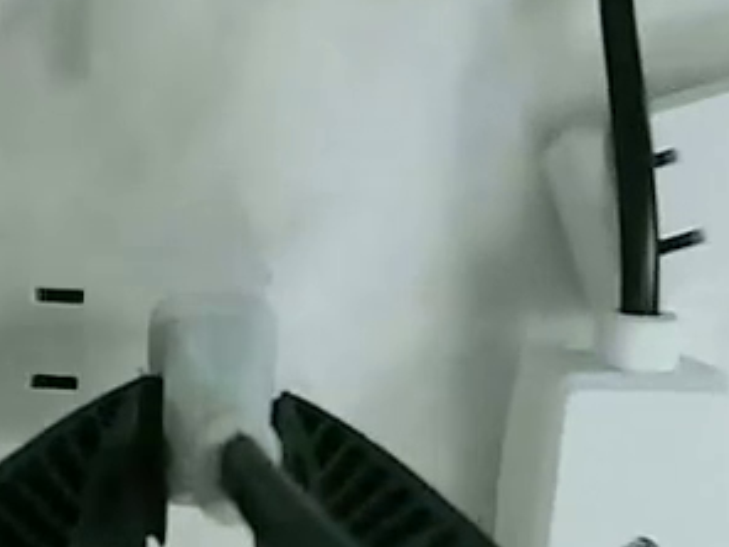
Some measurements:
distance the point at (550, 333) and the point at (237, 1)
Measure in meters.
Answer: roughly 0.074 meters
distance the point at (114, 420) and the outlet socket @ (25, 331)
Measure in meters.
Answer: roughly 0.055 meters
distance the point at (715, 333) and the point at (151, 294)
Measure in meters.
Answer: roughly 0.091 meters
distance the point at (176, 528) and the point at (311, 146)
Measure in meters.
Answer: roughly 0.065 meters
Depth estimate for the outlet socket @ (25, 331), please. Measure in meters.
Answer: Roughly 0.173 meters from the viewpoint.
